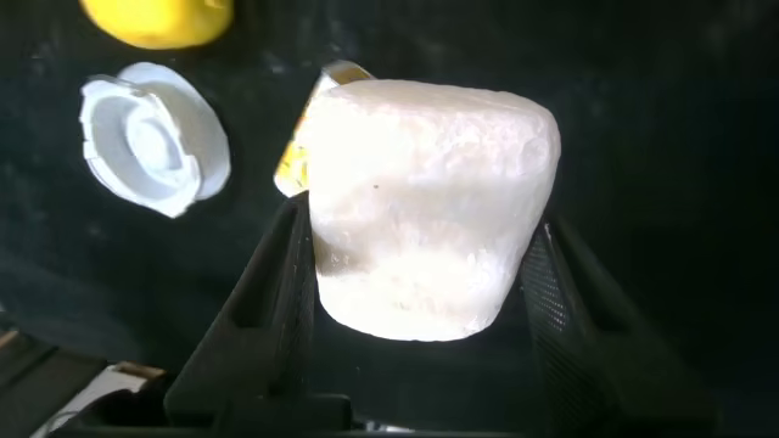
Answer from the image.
**Question:** If I drag the white soft block at (433, 156) straight toward the yellow lemon, which way does it move in the image, right or left?
**Answer:** Left.

**Question:** Tapping the white soft block at (433, 156) on its left side as the camera sees it: will that move the white soft block at (433, 156) away from the yellow lemon?
**Answer:** Yes.

**Question:** If a lamp at the camera lit two equally pale objects, which would get more light, the yellow lemon or the white soft block at (433, 156)?
**Answer:** The white soft block.

